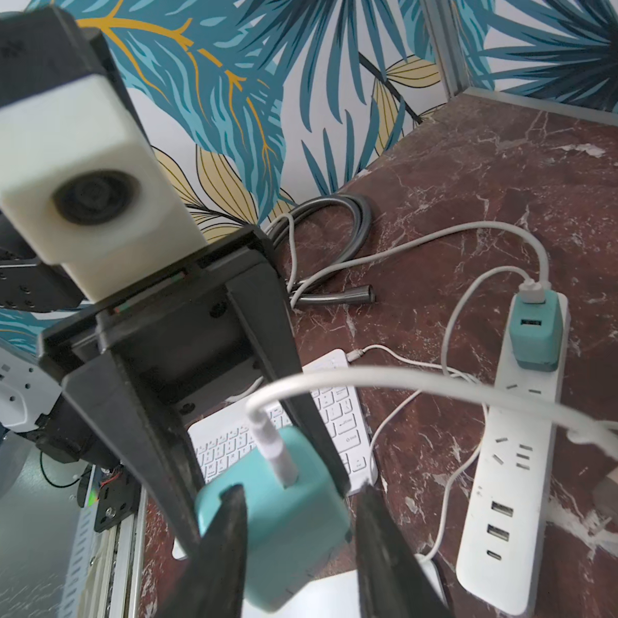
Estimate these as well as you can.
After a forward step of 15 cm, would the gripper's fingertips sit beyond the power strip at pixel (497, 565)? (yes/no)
Yes.
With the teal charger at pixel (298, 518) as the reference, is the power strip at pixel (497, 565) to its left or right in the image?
Right.
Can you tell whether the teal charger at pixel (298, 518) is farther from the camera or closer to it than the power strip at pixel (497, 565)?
Closer.
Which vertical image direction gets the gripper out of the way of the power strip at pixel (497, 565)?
Up.
